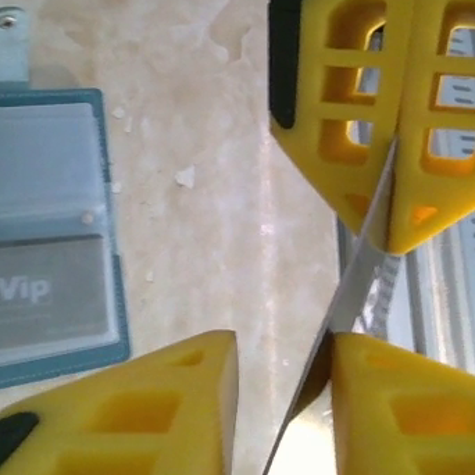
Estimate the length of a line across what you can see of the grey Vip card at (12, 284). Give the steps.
Real size ~ 5.3 cm
Edges: (9, 243), (18, 348)
Apparent size = sqrt((18 - 9)**2 + (348 - 243)**2) = 105 px
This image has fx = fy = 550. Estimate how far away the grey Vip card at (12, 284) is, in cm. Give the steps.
Distance from the camera = focal length * real size / apparent size = 550 * 5.3 / 105 = 27.8 cm
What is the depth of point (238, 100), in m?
0.368
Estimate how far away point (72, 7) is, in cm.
34.3
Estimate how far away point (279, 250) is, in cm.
34.8
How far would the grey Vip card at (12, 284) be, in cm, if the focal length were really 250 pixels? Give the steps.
Distance from the camera = focal length * real size / apparent size = 250 * 5.3 / 105 = 12.6 cm
